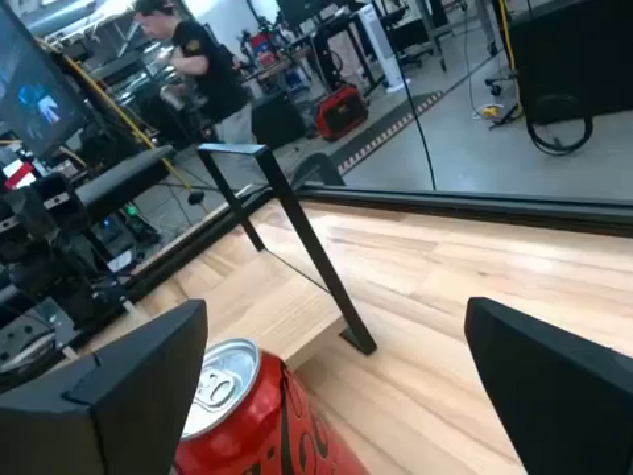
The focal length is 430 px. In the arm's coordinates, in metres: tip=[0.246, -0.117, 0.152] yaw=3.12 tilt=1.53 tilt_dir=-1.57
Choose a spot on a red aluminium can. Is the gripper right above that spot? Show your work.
Red aluminium can: at (256, 433)
Going straight down, the gripper lands: below the image
Error right in the image ≈ -0.056 m
Error up in the image ≈ 0.024 m
Image right, in the arm's axes = (cos(yaw), sin(yaw)) = (cos(3.12), sin(3.12)) = (-1.000, 0.022)
Image up, in the arm's axes = (-sin(yaw), cos(yaw)) = (-0.022, -1.000)
Move = error right × image right + error up × image up = -0.056 × (-1.000, 0.022) + 0.024 × (-0.022, -1.000) = (0.055, -0.025) m
Target = tip + move = (0.246, -0.117) + (0.055, -0.025) = (0.301, -0.142) m
Distance to move = √(0.055² + (-0.025)²) = 0.060 m
Lined up (within 0.02 m)? 0.060 ≥ 0.02, so no
